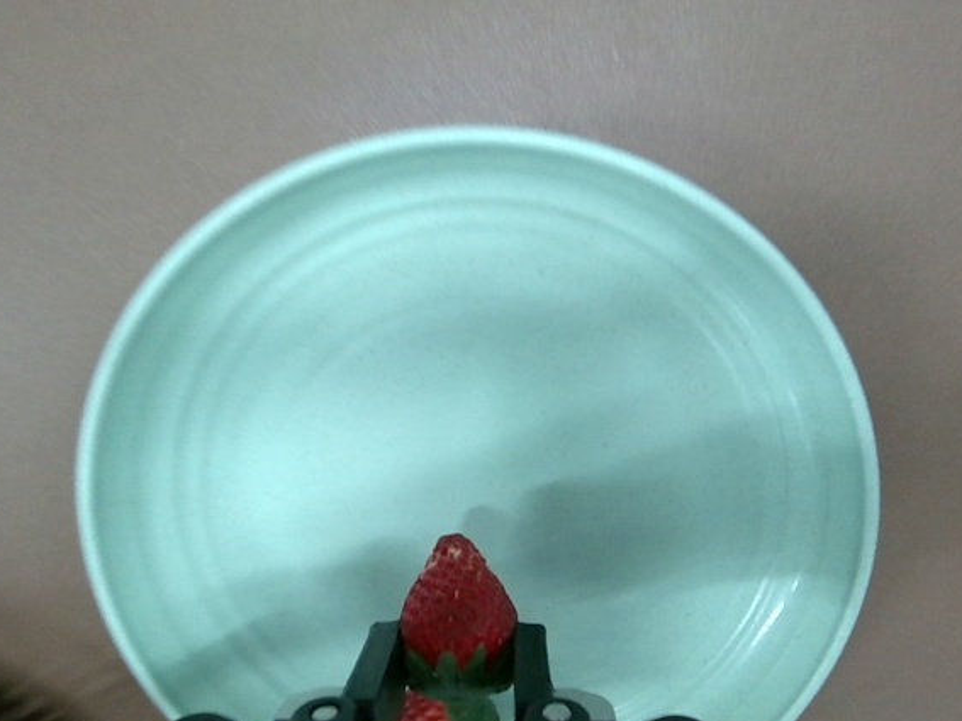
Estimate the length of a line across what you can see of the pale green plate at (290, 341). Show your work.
Real size ~ 18.8 cm
Edges: (84, 416), (874, 454)
Size in pixels = sqrt((874 - 84)**2 + (454 - 416)**2) = 791 px
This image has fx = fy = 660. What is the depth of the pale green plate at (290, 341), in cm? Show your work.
Distance = focal length * real size / size in pixels = 660 * 18.8 / 791 = 15.7 cm
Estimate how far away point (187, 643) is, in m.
0.18
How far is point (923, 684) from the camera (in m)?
0.20
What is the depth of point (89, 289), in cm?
17.4
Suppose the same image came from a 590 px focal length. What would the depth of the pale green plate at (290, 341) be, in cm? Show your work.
Distance = focal length * real size / size in pixels = 590 * 18.8 / 791 = 14.0 cm
